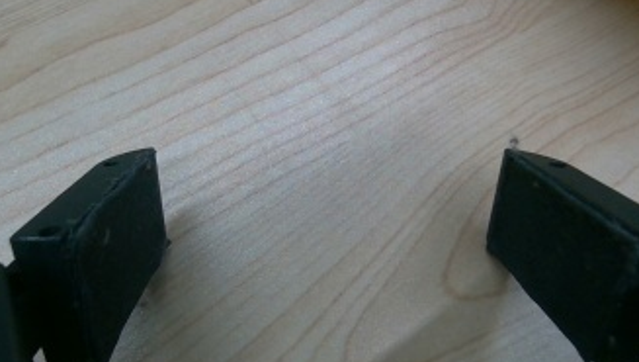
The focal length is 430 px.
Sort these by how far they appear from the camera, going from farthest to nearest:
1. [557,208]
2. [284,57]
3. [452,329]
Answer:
[284,57] → [452,329] → [557,208]

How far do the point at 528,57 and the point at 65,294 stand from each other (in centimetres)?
13.2

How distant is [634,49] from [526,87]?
3.8cm

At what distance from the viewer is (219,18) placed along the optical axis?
5.12 inches

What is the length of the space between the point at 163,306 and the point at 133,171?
1.43 inches

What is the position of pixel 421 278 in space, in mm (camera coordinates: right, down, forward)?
(24, 23, 102)

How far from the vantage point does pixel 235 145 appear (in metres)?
0.11

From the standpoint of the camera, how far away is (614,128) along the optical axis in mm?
120

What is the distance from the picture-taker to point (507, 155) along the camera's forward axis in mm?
86

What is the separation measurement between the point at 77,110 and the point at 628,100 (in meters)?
0.15

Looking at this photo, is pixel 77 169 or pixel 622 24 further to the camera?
pixel 622 24

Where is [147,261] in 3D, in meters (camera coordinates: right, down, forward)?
(-0.035, 0.016, 0.084)

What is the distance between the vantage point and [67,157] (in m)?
0.11

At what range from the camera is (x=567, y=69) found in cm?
12.8

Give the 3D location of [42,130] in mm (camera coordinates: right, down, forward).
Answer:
(-76, -14, 111)

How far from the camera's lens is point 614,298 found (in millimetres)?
65

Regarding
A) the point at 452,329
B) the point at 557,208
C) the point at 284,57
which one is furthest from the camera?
the point at 284,57

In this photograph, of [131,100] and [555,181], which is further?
[131,100]

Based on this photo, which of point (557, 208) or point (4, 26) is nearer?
point (557, 208)

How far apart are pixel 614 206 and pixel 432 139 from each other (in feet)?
0.17

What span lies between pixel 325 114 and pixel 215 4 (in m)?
0.05

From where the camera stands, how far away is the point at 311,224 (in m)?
0.10

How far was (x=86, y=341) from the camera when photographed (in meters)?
0.06
